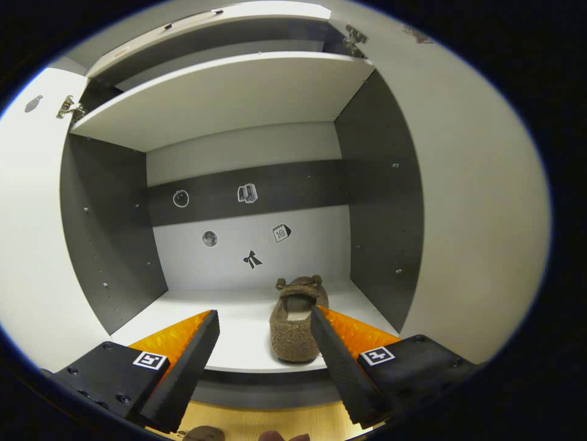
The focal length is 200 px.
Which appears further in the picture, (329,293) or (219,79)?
(329,293)

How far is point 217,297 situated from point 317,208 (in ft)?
1.126

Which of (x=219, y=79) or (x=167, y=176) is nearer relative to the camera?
(x=219, y=79)

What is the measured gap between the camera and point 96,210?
216 mm

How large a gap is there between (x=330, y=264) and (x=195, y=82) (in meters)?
0.506

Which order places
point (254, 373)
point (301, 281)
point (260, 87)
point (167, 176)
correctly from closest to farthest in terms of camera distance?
point (254, 373)
point (260, 87)
point (301, 281)
point (167, 176)

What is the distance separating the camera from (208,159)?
42.3cm

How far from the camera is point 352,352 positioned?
7.5cm

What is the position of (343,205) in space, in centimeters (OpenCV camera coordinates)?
(12.4, -4.1, 46.5)

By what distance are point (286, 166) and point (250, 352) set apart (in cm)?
42.9

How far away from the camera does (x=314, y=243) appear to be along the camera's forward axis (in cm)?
46.9

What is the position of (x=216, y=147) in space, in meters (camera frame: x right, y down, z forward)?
(-0.180, -0.205, 0.421)

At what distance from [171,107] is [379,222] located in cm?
41.1

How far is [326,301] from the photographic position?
0.309 m

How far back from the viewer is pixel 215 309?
361 mm

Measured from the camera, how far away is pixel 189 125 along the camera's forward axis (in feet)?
1.062

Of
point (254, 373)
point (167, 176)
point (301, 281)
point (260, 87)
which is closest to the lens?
point (254, 373)

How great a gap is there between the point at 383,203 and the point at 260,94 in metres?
0.280

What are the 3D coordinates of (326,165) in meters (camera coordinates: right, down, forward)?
(0.083, -0.147, 0.449)

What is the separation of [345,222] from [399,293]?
26.0 cm

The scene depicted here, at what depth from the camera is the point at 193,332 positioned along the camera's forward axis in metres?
0.091

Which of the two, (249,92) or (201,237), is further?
(201,237)

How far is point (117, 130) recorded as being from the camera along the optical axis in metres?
0.218
